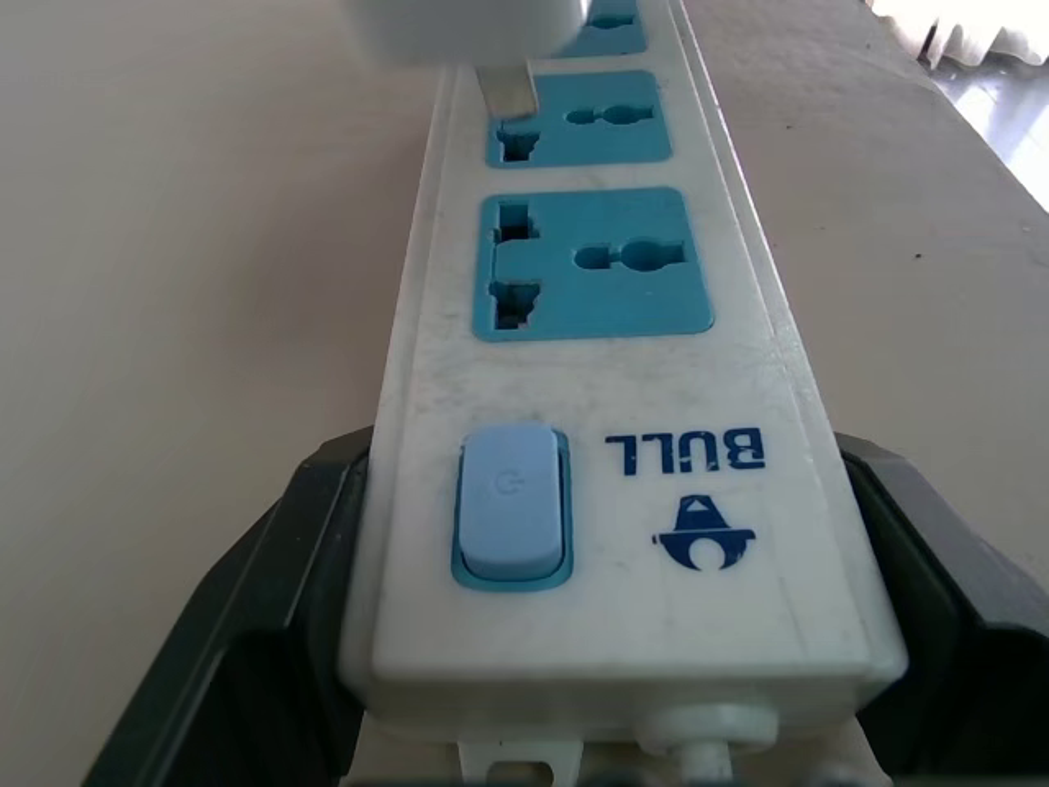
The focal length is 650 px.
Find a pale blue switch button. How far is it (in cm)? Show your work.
Position in the image: (508, 505)
Opposite edges: (508, 423), (508, 582)
Span in the image = 582 - 423 = 159 px
Real span ≈ 1.8 cm
Depth = focal length * real span / span in the image = 650 * 1.8 / 159 = 7.4 cm
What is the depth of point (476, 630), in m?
0.065
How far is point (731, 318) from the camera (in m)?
0.087
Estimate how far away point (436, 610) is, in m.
0.066
